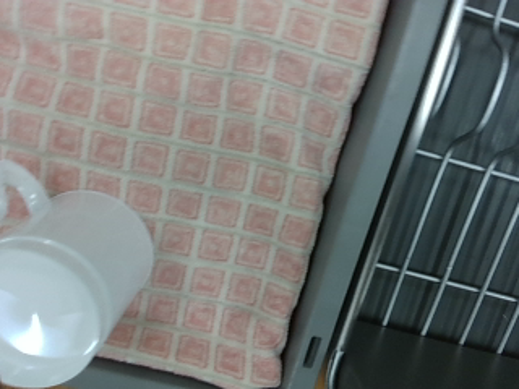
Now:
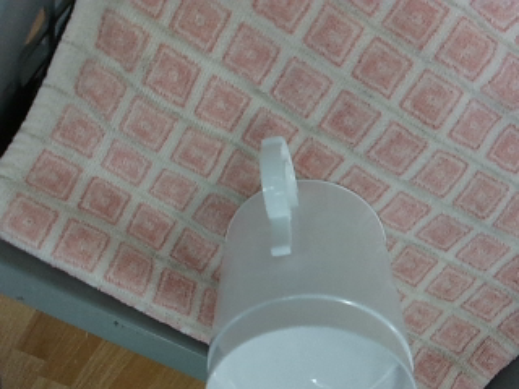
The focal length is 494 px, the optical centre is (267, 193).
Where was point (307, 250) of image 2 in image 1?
[22, 224]
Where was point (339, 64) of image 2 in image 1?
[48, 104]
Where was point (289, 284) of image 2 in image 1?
out of view
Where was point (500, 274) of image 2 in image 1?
[246, 226]
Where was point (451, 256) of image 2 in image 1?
[202, 222]
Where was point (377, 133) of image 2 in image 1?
[90, 142]
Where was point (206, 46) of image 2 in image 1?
out of view
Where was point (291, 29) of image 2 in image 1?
[7, 92]
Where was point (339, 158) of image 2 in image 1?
[77, 169]
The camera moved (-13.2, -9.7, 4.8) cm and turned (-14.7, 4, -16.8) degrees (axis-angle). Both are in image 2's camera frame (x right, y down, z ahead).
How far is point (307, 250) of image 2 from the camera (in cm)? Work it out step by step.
Same point in image 1: (22, 224)
Lens distortion: small
With the camera's turn undone = (22, 224) rotated by (14.7, -4, 16.8) degrees = (-11, 12)
Disparity in x = -11 − 307 = -318 px
Pixels from centre = -11 − 267 = -278 px
Depth = (focal length × move right − pixels from centre × move ahead) / disparity = (494 × (-13.2) − (-278) × 4.8) / (-318) = (-6520.8 − (-1334.4)) / (-318) = -5186.4 / (-318) = 16.3 cm
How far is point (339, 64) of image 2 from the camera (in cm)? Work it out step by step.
Same point in image 1: (48, 104)
Lens distortion: small
With the camera's turn undone = (48, 104) rotated by (14.7, -4, 16.8) degrees = (41, -117)
Disparity in x = 41 − 339 = -298 px
Pixels from centre = 41 − 267 = -226 px
Depth = (focal length × move right − pixels from centre × move ahead) / disparity = (494 × (-13.2) − (-226) × 4.8) / (-298) = (-6520.8 − (-1084.8)) / (-298) = -5436 / (-298) = 18.2 cm
